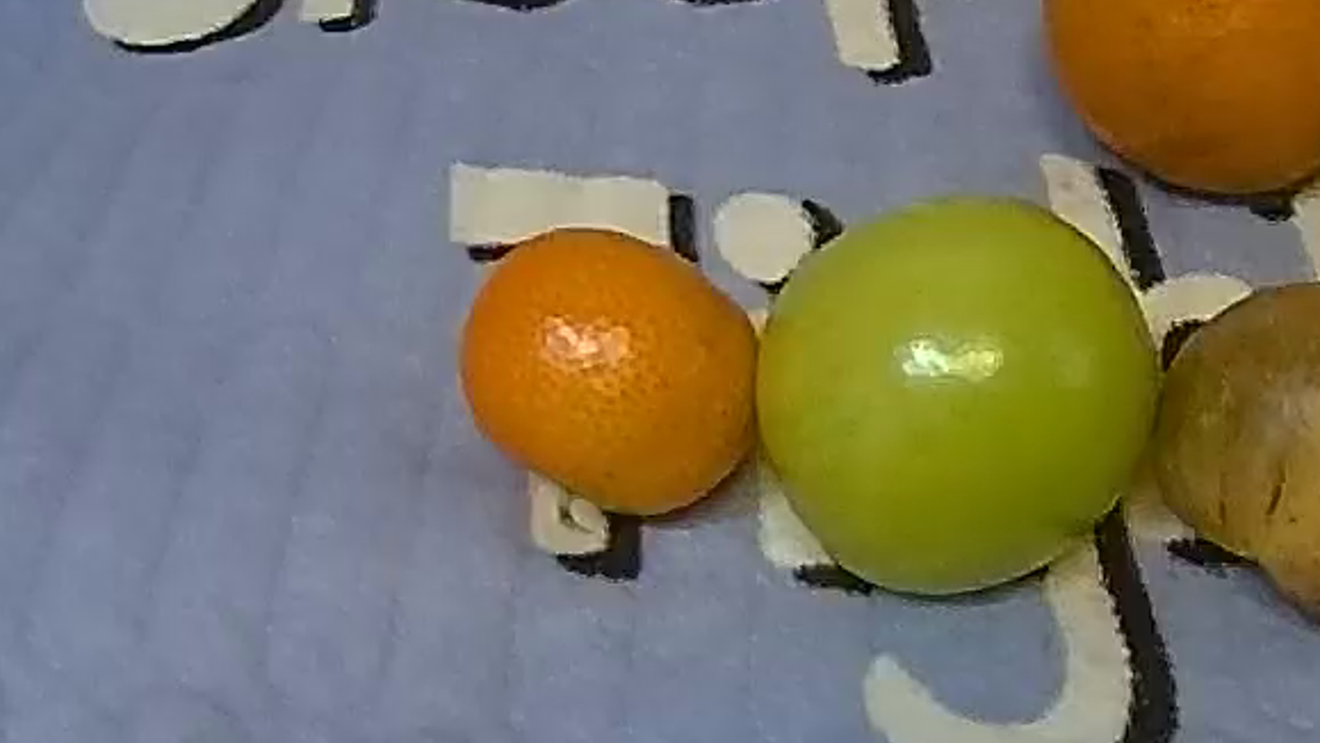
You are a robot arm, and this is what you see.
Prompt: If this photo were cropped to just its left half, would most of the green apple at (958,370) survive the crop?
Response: no

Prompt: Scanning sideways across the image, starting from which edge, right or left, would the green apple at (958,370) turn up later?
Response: left

